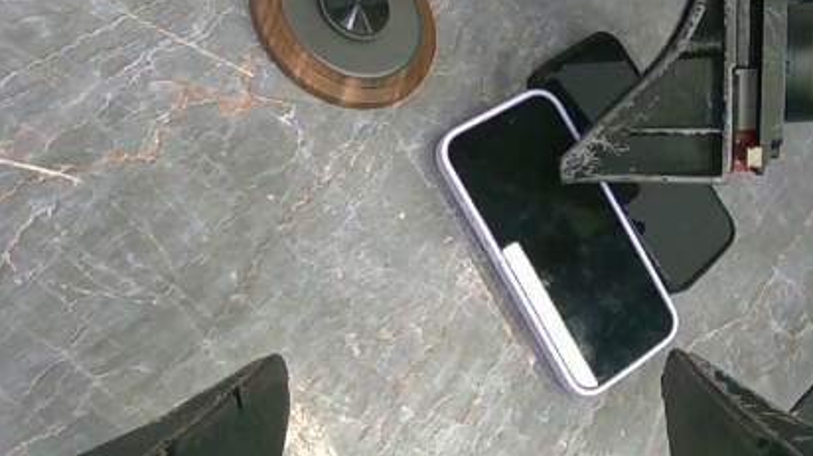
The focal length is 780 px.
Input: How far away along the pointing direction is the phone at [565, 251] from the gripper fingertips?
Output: 18.2 cm.
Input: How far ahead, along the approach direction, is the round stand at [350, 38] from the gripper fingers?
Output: 23.6 cm.
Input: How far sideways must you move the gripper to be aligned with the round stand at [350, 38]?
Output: Left 6.1 cm.
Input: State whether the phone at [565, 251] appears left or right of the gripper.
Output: Right.
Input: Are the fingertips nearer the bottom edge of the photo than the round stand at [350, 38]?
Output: Yes.
